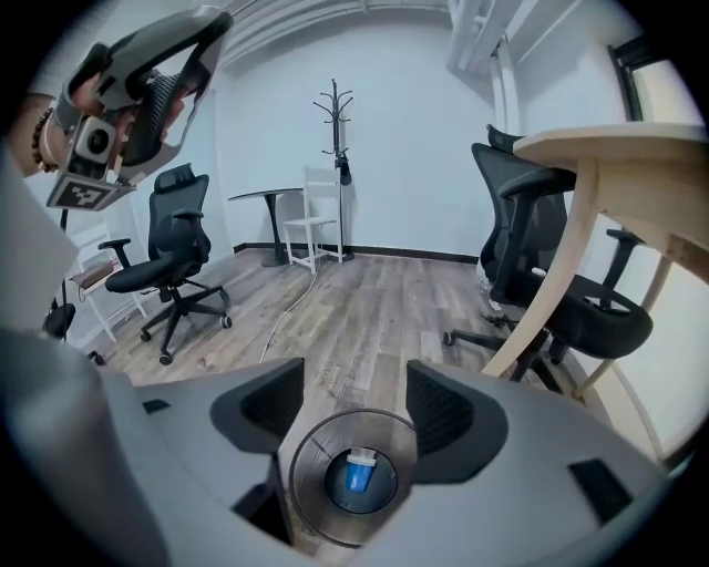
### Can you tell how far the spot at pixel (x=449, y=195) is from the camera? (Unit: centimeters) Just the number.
137.3

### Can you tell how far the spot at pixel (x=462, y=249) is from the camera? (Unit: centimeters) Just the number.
157.6

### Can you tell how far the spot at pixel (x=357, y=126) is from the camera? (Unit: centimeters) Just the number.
127.0

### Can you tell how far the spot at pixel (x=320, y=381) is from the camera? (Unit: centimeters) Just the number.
54.9

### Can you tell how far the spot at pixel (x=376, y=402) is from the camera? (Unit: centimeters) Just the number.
47.6

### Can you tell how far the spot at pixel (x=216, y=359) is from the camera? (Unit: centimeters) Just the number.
58.3

